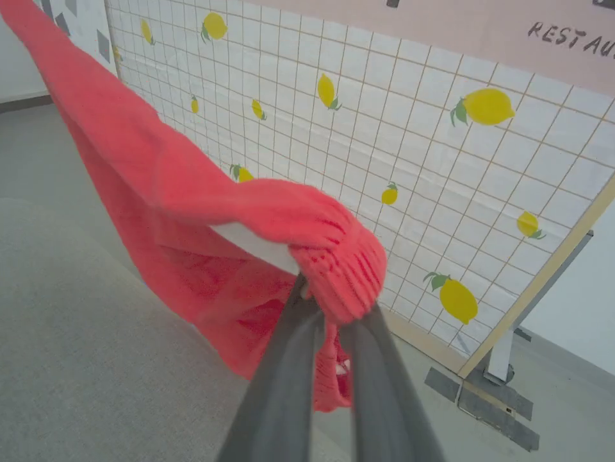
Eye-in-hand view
pixel (281, 51) to pixel (355, 308) dist (cm):
67.1
measured distance pixel (537, 375) to pixel (83, 246) (cm):
96.4
which nearer pixel (28, 154) vs pixel (281, 51):
pixel (281, 51)
range to pixel (83, 246) (cm):
43.9
which farther pixel (498, 355) vs pixel (118, 276):
pixel (498, 355)
point-to-point distance pixel (498, 355)–pixel (28, 154) (cm):
178.9
pixel (537, 375) camera range (cm):
72.9
pixel (355, 308) camera range (cm):
7.5
